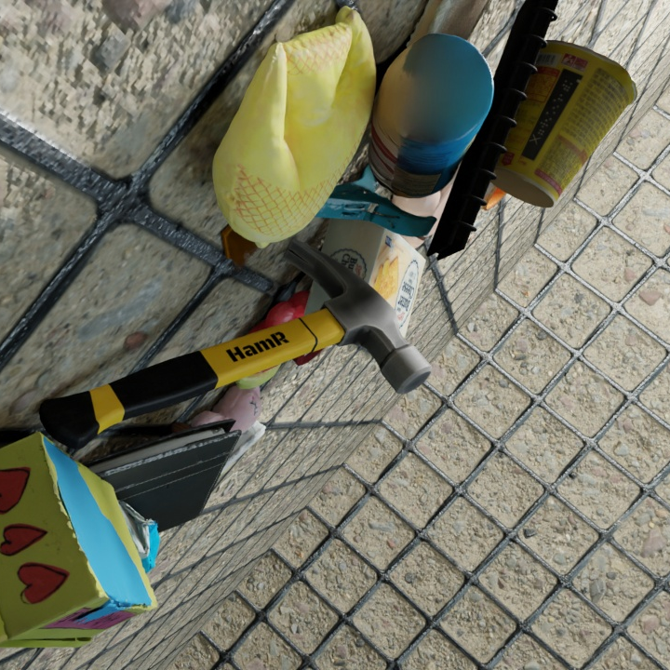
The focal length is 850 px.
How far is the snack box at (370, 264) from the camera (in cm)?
89.2
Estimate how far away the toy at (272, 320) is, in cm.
86.9
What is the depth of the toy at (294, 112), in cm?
54.8
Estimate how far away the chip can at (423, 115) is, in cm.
64.5
